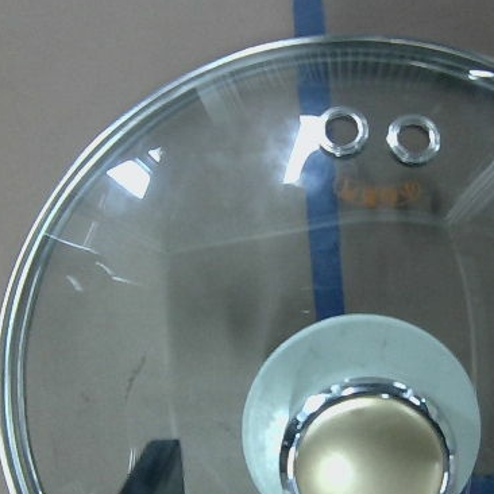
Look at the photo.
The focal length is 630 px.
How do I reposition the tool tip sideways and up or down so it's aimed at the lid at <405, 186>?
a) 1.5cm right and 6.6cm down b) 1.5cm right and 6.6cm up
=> b
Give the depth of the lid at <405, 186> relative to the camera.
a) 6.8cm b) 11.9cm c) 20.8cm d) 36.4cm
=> c
